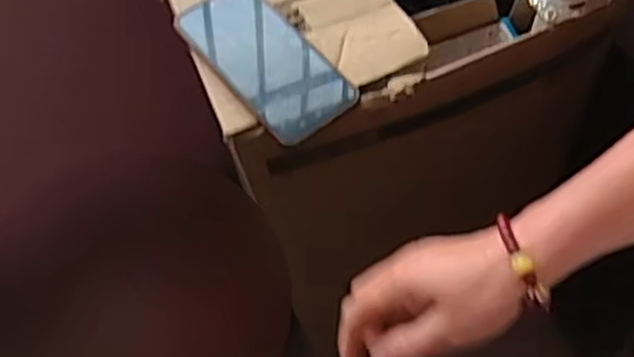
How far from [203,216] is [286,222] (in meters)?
0.60

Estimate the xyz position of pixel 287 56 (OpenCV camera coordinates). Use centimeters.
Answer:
(-2.4, -9.9, 58.7)

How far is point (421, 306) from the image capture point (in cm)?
44.3

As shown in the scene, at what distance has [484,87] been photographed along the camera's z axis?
618 millimetres

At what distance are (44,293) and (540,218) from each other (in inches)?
44.25

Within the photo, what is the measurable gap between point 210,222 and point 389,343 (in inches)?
36.56

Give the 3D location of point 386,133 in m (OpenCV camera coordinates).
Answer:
(0.059, -0.038, 0.615)

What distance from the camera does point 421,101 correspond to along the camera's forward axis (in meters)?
0.58

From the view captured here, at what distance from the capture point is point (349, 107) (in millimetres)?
563

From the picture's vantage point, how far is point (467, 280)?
1.400ft

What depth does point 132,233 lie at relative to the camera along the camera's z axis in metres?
1.36

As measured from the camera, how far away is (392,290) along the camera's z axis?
0.45 meters

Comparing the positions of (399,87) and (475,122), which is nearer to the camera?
(399,87)

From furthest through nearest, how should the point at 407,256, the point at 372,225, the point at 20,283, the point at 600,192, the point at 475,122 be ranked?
the point at 20,283 → the point at 372,225 → the point at 475,122 → the point at 407,256 → the point at 600,192

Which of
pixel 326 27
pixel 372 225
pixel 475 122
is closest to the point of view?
pixel 326 27

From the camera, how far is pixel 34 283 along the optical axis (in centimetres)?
130.6

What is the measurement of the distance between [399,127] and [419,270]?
0.640ft

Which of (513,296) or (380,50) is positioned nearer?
(513,296)

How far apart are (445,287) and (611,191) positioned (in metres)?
0.11

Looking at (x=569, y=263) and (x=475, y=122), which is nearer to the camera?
(x=569, y=263)

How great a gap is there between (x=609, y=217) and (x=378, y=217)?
14.73 inches

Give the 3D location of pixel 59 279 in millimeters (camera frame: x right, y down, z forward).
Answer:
(-467, 183, 1329)

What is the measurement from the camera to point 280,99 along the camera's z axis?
56.6 centimetres
